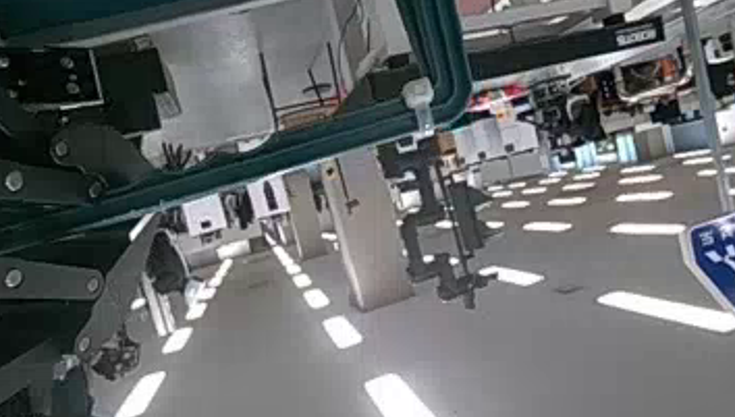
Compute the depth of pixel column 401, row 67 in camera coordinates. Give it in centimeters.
It's 146.3 cm away.
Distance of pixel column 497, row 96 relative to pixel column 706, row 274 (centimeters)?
Estimated: 109.2 cm.
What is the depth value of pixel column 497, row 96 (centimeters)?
About 181.8 cm.
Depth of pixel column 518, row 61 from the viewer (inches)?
Maybe 62.8 in.
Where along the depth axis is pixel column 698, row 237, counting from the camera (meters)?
Its depth is about 1.826 m.
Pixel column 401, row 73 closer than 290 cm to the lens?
Yes.
